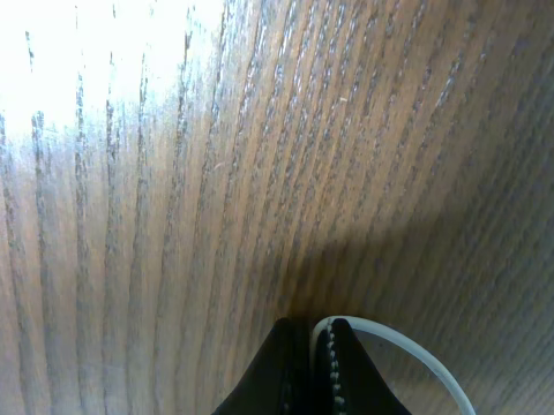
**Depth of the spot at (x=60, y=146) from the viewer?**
8cm

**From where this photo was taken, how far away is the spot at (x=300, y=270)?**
9cm

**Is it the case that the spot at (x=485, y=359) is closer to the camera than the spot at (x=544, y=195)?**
no

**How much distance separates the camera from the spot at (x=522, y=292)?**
9cm

